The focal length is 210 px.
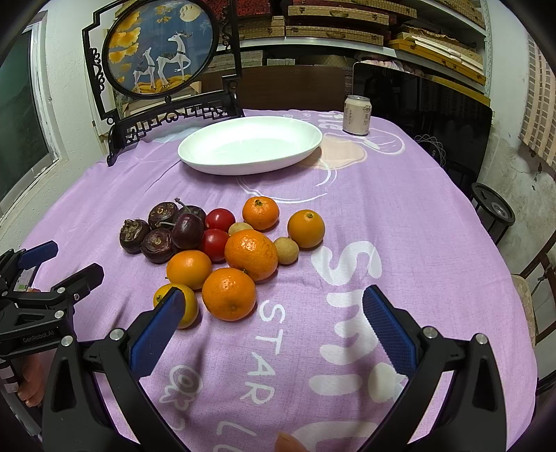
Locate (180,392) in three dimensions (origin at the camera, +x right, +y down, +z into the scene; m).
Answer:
(-0.068, 0.119, 0.109)

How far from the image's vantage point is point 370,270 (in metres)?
0.180

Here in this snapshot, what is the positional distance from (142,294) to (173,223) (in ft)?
0.274

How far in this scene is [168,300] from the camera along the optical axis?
91 millimetres

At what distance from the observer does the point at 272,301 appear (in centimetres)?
16.7

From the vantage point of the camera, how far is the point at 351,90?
92.8 cm

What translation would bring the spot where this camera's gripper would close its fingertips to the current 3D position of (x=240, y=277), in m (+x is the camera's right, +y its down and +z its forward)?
(-0.026, -0.001, 0.017)

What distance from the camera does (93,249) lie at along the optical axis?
0.687 feet

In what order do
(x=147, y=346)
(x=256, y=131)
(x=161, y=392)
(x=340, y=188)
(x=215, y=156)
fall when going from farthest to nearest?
(x=256, y=131) → (x=215, y=156) → (x=340, y=188) → (x=161, y=392) → (x=147, y=346)

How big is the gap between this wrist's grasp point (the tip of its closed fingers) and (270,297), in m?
0.047

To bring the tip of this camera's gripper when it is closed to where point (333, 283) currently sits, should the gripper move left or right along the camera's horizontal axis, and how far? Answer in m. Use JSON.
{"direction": "right", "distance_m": 0.050}

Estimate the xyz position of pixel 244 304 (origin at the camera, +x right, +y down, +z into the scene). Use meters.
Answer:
(-0.022, 0.054, 0.141)

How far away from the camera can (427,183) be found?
277 mm

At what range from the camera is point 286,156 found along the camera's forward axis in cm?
27.1

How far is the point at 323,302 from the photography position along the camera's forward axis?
16.4cm

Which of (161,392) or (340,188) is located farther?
(340,188)

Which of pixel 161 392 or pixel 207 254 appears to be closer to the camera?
pixel 161 392

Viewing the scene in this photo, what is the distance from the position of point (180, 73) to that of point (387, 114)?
3.245 feet

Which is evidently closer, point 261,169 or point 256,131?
point 261,169

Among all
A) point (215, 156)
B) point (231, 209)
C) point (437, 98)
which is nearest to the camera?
point (231, 209)

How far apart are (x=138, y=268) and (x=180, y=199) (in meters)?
0.119

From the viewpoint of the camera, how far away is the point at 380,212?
0.776ft

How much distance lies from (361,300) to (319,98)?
113.9 cm

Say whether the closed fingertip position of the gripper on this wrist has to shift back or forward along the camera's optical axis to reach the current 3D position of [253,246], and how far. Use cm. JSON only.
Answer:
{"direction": "forward", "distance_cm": 3.2}

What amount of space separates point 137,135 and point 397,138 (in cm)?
68.1

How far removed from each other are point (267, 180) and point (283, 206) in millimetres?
61

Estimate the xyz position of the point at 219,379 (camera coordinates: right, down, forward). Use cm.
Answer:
(-4.0, 10.8, 12.0)
